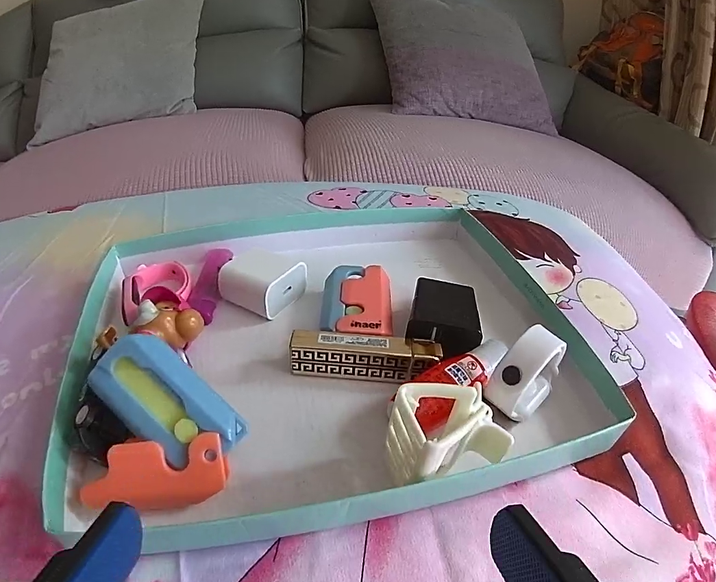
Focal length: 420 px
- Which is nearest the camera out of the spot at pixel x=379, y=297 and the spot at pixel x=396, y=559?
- the spot at pixel x=396, y=559
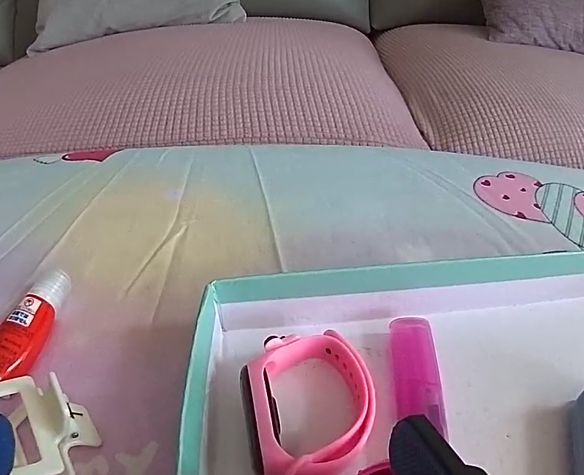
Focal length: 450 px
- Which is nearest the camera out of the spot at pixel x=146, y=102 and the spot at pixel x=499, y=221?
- the spot at pixel x=499, y=221
